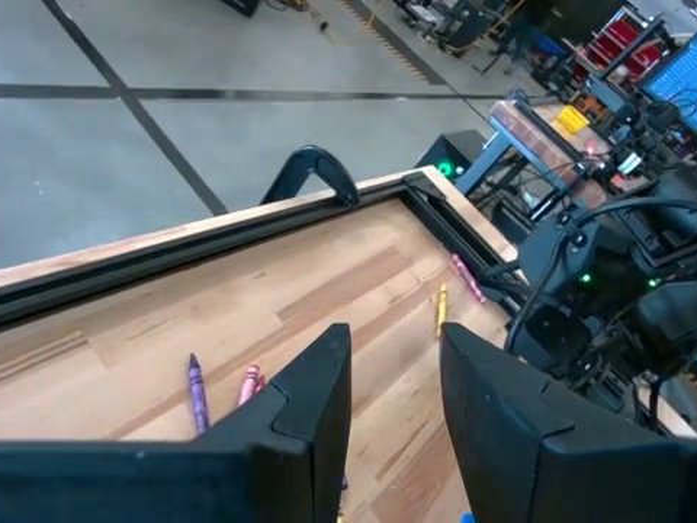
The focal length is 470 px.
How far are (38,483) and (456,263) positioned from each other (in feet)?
2.09

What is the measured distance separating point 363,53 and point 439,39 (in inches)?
78.97

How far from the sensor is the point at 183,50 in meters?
2.46

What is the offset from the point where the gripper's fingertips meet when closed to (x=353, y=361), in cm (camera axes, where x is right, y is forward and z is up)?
(-0.7, 32.1, -7.1)

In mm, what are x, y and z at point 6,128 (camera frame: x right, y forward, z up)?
(-1088, 1502, 423)

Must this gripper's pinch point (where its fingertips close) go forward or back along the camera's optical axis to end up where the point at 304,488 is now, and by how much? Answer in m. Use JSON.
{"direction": "back", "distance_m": 0.056}

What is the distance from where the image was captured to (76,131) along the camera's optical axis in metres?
1.66

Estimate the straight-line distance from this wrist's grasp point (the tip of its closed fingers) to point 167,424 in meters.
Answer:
0.25

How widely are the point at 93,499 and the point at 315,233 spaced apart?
493mm

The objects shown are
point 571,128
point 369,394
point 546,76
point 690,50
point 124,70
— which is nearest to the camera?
point 369,394

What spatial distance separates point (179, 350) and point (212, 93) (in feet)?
7.36

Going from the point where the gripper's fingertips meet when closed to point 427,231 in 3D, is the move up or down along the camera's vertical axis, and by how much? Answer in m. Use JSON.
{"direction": "up", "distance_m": 0.062}

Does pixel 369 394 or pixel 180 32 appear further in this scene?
pixel 180 32

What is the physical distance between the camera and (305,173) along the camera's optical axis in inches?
22.56

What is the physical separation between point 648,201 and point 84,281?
436 mm

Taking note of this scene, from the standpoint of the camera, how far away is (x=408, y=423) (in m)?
0.42

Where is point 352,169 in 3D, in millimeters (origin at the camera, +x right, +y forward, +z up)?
(20, 2575, 502)

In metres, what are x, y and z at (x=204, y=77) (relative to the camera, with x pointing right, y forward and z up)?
(-0.728, 2.382, 0.926)

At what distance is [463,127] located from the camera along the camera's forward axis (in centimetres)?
428.5

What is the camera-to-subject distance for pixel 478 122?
181.28 inches

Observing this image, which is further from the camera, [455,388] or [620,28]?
[620,28]

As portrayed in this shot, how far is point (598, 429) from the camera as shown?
60 millimetres

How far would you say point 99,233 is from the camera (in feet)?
4.68

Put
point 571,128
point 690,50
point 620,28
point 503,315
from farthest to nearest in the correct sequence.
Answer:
point 620,28 > point 690,50 > point 571,128 > point 503,315

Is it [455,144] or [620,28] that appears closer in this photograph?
[455,144]

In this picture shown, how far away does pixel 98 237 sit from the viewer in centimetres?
141.0

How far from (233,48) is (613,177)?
223.1 centimetres
